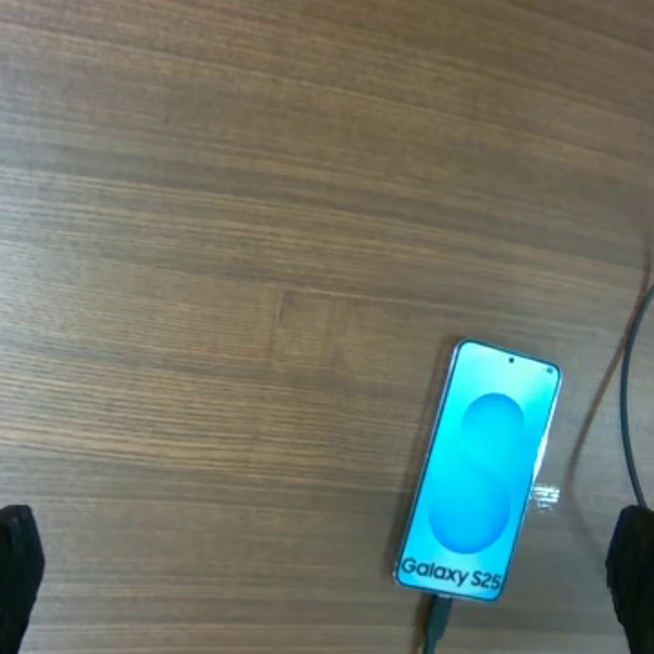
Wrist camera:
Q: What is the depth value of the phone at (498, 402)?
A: 34 centimetres
